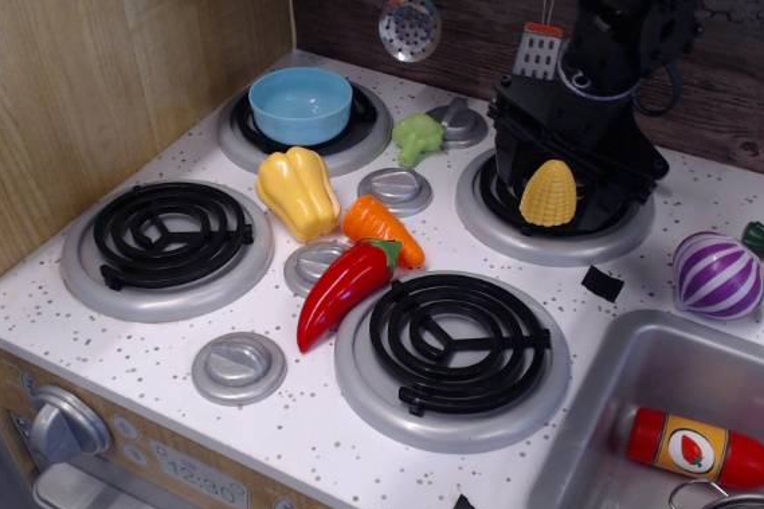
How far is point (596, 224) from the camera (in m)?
0.466
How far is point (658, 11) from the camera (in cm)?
31.7
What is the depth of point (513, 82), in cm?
43.4
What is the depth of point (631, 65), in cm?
36.6
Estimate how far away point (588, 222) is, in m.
0.469
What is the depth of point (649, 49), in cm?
34.1
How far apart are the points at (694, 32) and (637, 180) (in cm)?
9.0
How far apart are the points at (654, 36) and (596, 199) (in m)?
0.121
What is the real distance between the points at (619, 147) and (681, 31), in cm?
7.9
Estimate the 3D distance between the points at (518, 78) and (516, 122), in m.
0.023
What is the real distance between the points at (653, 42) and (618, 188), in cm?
10.2
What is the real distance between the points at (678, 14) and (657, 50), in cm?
2.0
